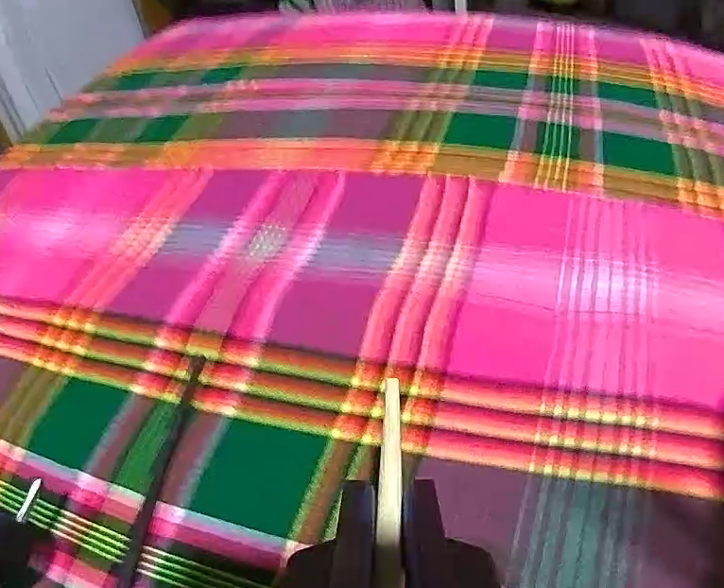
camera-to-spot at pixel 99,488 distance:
17.7 centimetres.
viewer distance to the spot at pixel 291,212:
26.1 centimetres.
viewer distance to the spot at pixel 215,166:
30.0 centimetres.
